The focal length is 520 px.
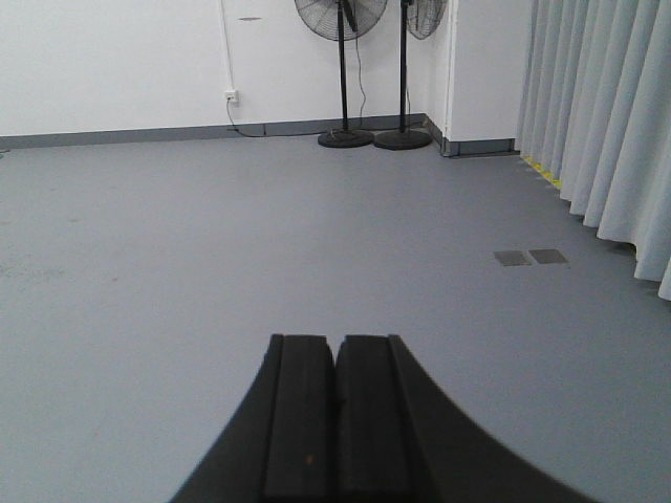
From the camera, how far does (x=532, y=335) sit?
1564 mm

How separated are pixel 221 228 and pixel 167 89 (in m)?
1.653

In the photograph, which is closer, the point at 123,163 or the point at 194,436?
the point at 194,436

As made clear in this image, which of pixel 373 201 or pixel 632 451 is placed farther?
pixel 373 201

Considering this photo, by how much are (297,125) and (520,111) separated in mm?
1509

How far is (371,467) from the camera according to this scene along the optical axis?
9.4cm

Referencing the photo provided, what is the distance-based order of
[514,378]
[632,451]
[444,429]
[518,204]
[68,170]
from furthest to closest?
[68,170] > [518,204] > [514,378] > [632,451] > [444,429]

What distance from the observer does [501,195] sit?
2.497 meters

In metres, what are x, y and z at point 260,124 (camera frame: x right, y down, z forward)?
(-0.523, -0.778, 3.659)

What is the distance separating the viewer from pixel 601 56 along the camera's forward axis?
6.533ft

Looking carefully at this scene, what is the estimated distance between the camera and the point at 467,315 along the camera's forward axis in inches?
65.83

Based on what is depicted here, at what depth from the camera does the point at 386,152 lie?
126.11 inches

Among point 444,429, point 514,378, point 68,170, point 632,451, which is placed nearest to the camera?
point 444,429

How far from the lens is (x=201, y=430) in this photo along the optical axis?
1.316 metres

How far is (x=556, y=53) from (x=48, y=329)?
7.926ft

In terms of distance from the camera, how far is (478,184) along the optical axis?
2.634 metres

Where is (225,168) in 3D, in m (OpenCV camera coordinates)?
(-0.648, -0.395, 3.092)

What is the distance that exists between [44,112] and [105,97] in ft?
1.438

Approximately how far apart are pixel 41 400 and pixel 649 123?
6.590 feet

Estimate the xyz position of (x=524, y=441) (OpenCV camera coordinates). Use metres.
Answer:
(0.447, 0.489, 1.232)

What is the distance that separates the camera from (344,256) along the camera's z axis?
6.772 feet

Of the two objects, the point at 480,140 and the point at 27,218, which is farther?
the point at 480,140

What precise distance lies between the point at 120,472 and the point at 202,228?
128.4cm
